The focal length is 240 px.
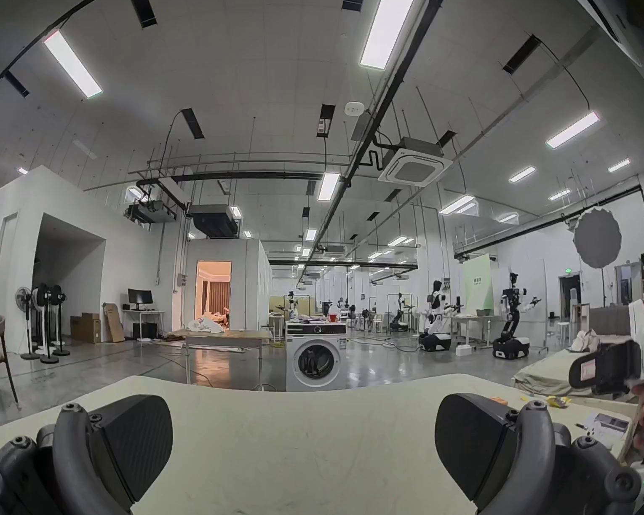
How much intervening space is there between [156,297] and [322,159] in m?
6.305

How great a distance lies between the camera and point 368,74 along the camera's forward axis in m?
3.893

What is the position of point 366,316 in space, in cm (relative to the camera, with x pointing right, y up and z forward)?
(167.6, -214.7, 858.2)

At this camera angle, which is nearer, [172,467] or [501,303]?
[172,467]

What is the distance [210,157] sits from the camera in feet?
20.528

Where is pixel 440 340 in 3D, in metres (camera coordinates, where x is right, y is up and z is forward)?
(2.612, -1.730, 4.588)

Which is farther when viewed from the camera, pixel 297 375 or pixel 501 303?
pixel 501 303

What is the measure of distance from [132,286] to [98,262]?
129.7cm

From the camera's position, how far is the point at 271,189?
8.530m

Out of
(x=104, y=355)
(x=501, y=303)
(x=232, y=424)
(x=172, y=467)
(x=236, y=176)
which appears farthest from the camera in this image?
(x=236, y=176)

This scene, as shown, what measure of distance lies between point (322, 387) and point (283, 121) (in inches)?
224.46

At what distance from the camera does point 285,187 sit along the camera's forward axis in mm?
8481

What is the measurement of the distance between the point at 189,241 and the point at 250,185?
2.967 m

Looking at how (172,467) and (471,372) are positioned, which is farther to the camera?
(471,372)

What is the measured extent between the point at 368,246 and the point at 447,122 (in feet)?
19.209

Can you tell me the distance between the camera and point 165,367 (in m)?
2.839

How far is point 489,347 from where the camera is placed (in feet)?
14.211

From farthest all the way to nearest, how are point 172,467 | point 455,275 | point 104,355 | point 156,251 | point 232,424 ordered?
1. point 455,275
2. point 156,251
3. point 104,355
4. point 232,424
5. point 172,467

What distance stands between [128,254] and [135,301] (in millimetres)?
1240

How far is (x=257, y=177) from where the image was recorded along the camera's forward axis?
490.8 cm

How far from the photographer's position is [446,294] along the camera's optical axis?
708.1 cm

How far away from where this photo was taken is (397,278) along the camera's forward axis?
933.6 centimetres

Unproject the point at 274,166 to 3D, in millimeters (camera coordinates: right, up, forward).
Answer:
(-1438, 2848, 7041)
